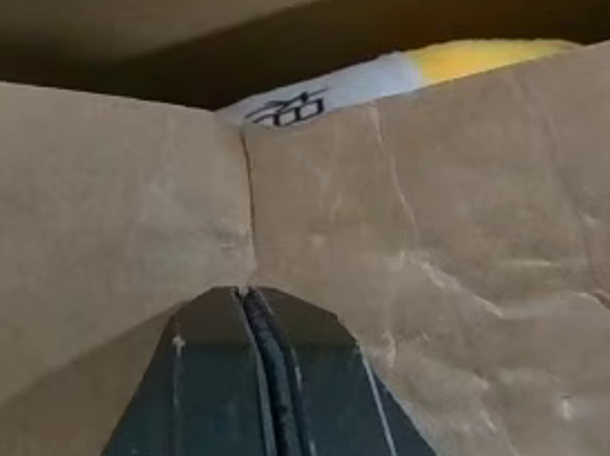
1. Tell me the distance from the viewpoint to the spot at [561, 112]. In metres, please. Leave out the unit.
0.110
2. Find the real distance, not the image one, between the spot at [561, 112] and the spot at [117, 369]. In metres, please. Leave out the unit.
0.060
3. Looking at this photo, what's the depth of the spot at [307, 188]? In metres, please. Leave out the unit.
0.113
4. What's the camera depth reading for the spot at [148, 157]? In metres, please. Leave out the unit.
0.104
